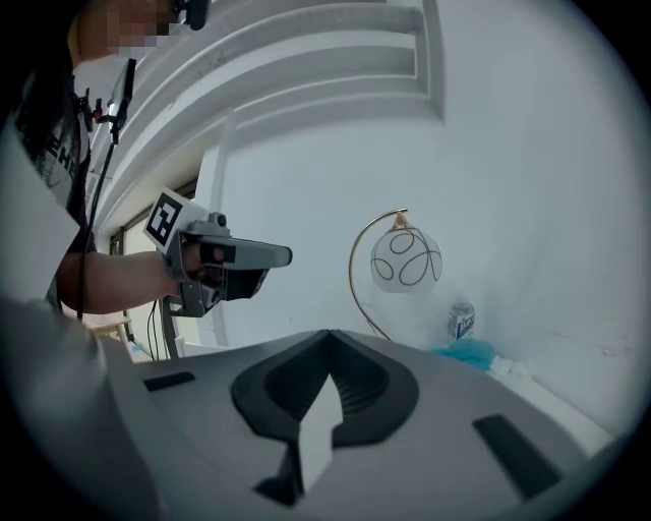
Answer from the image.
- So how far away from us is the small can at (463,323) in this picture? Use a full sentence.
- The small can at (463,323) lies at roughly 12.7 inches from the camera.
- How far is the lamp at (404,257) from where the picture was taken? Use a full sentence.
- Looking through the camera, the lamp at (404,257) is about 8.8 inches away.
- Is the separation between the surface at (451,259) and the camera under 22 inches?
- yep
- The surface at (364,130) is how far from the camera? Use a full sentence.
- From the lens, the surface at (364,130) is about 17.6 inches away.
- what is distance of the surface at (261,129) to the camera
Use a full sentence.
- In this image, the depth of the surface at (261,129) is roughly 20.2 inches.
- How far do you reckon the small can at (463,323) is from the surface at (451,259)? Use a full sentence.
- distance from the small can at (463,323) to the surface at (451,259) is roughly 7.3 inches
